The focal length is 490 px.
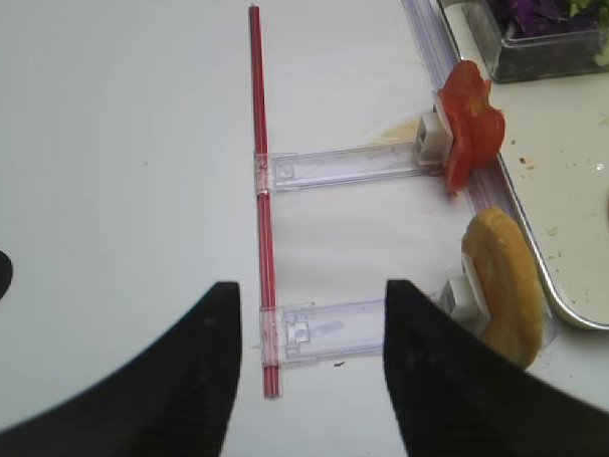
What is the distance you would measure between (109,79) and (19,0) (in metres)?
0.193

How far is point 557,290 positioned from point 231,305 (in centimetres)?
29.6

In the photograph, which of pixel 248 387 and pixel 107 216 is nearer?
pixel 248 387

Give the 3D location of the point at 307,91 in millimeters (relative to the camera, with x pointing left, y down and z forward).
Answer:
(-2, -126, 449)

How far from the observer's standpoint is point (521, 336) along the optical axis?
0.250 meters

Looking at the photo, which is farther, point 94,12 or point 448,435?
point 94,12

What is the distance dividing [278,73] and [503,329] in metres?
0.311

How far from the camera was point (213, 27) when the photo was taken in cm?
50.6

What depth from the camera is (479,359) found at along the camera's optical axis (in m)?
0.081

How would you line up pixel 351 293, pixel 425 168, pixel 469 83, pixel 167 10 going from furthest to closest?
pixel 167 10
pixel 425 168
pixel 469 83
pixel 351 293

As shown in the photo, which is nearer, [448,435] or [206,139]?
[448,435]

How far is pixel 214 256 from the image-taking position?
37.1cm

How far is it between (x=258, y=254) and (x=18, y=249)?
0.614 feet

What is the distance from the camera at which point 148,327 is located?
348 mm

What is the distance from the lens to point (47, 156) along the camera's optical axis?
1.422 feet

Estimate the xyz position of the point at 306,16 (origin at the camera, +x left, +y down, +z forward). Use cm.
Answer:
(-0.2, -22.1, 50.4)

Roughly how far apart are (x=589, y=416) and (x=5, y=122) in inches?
20.38

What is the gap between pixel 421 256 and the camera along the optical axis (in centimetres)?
35.9

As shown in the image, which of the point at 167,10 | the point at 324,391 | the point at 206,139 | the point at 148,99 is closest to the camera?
the point at 324,391

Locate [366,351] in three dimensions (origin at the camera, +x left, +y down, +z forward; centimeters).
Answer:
(-4.1, 8.0, 32.8)

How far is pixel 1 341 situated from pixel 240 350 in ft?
1.001

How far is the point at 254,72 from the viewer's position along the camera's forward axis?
46.7cm

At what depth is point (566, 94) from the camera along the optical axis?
1.383 ft
